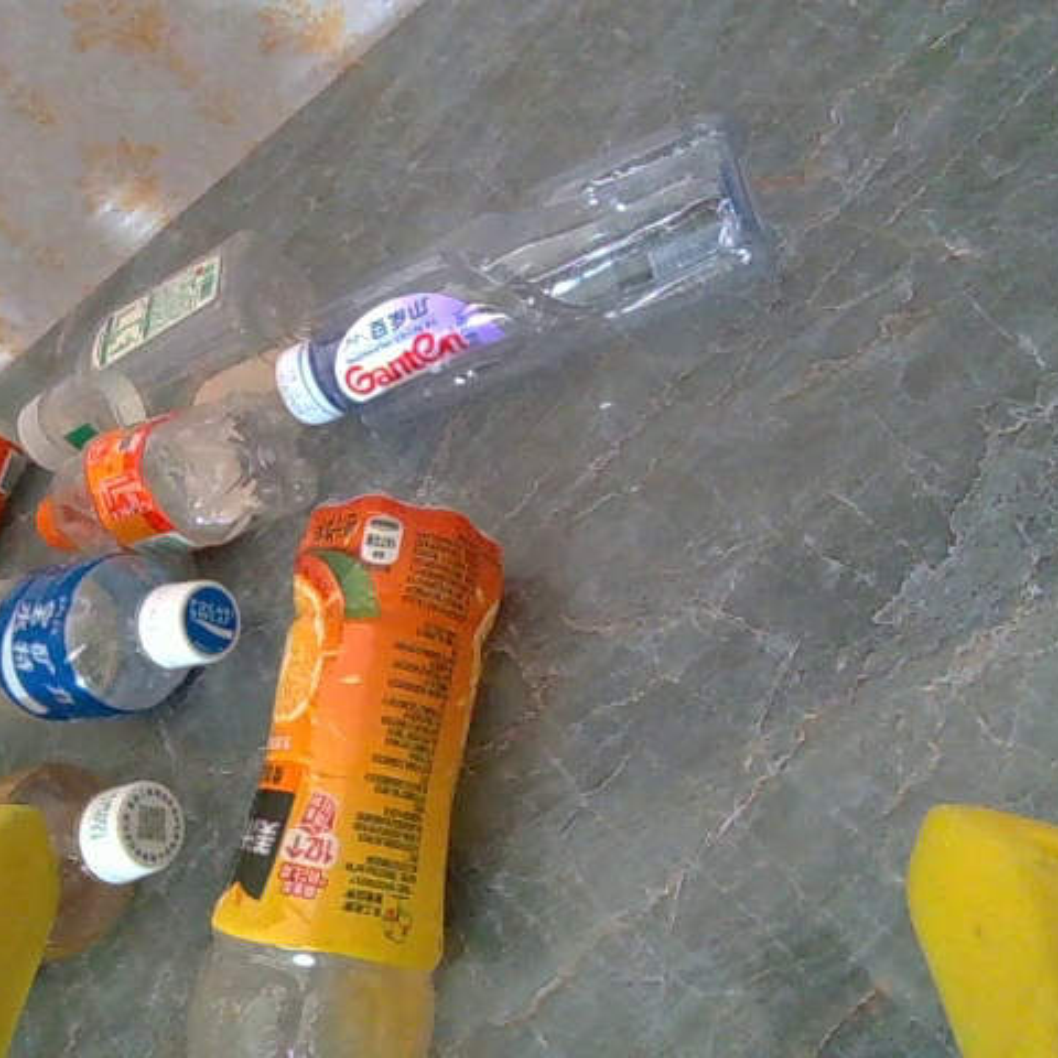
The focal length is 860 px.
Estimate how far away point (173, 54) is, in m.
0.46
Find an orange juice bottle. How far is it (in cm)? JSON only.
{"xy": [329, 926], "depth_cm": 20.9}
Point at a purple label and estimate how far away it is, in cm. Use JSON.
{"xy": [408, 336], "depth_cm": 29.0}
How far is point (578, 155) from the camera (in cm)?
35.4
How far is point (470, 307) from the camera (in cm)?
28.2
